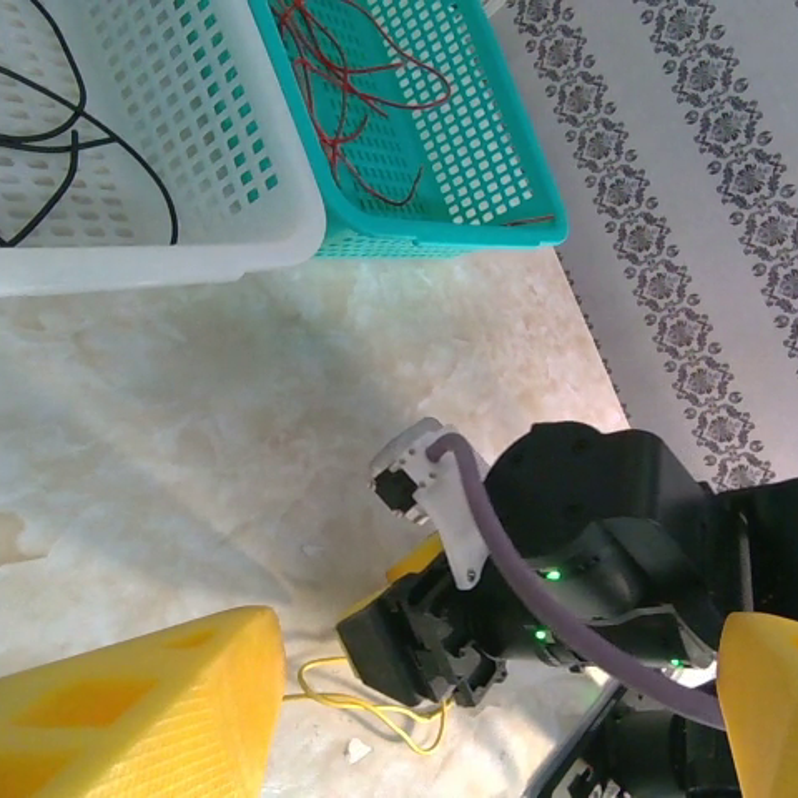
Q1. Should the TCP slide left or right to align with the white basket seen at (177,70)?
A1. left

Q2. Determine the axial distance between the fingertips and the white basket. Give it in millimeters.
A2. 327

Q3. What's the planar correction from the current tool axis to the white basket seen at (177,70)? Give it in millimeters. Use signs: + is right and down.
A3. -178, -81

